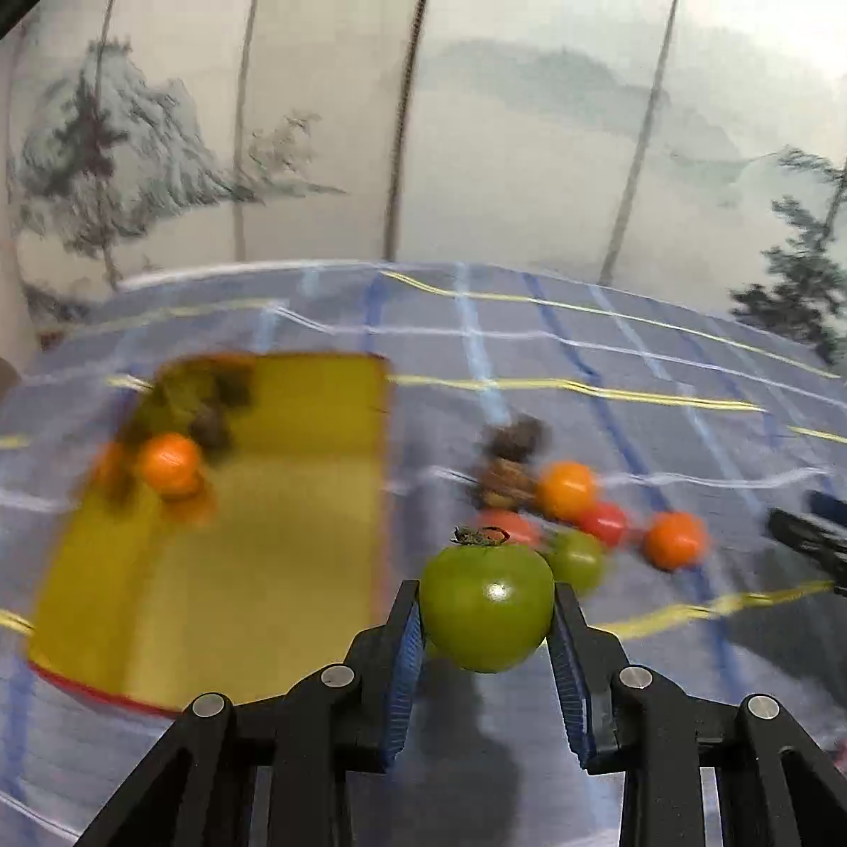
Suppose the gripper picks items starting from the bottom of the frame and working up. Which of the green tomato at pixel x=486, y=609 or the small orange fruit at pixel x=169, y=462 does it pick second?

the small orange fruit

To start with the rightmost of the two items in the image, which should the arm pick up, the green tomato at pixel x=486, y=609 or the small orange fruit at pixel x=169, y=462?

the green tomato

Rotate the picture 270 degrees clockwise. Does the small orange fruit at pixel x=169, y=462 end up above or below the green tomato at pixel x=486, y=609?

below

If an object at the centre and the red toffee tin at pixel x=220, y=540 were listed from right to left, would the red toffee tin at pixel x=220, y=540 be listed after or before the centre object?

after

